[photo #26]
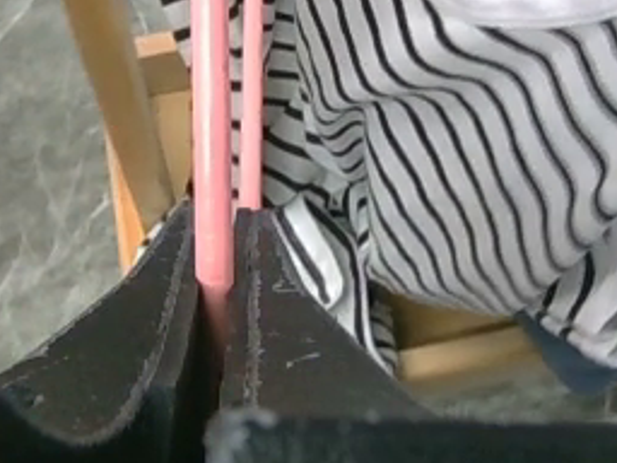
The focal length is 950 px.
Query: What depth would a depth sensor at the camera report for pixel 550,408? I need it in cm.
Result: 53.2 cm
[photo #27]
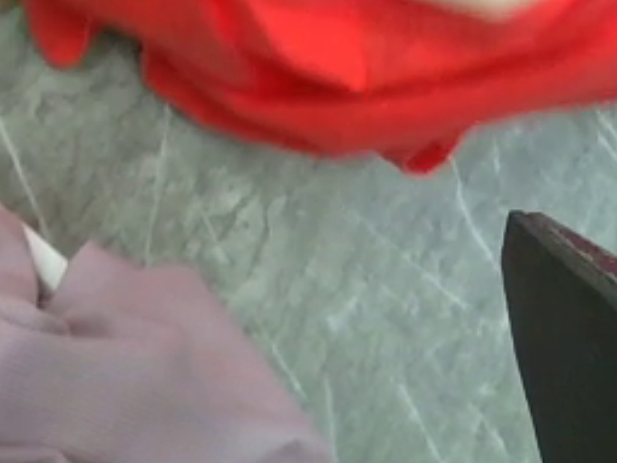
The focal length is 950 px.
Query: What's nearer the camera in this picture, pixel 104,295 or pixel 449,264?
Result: pixel 104,295
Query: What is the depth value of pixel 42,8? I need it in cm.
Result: 42.7 cm
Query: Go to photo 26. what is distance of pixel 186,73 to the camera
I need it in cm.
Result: 58.8 cm
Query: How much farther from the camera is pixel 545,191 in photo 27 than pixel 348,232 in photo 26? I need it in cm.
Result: 7.8 cm
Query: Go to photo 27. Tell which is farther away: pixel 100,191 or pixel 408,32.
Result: pixel 100,191
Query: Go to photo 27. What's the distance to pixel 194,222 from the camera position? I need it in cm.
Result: 45.5 cm
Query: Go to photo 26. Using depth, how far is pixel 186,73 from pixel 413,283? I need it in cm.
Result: 24.6 cm
